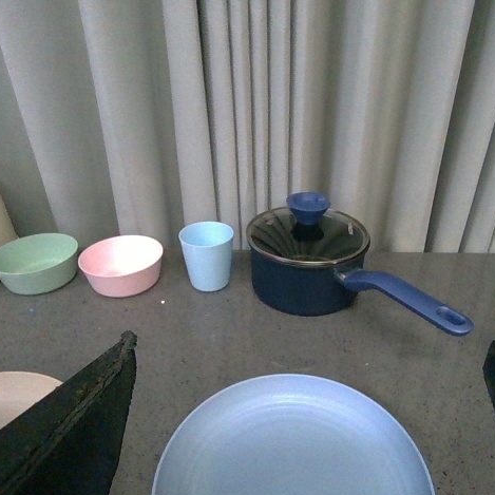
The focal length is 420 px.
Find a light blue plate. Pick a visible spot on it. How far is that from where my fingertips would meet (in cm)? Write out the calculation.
Where the fingertips would meet: at (305, 352), depth ≈ 10.0 cm
Light blue plate: at (293, 449), depth ≈ 37.6 cm
Ahead = object depth − fingertip depth = 37.6 − 10.0 = 27.6 cm
Right of the fingertips ≈ 1.1 cm
Down from the fingertips ≈ 14.9 cm
Distance = √(ahead² + right² + down²) = √(27.6² + 1.1² + 14.9²) = 31.4 cm
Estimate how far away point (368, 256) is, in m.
0.71
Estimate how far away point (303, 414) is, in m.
0.41
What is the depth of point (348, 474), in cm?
35.5
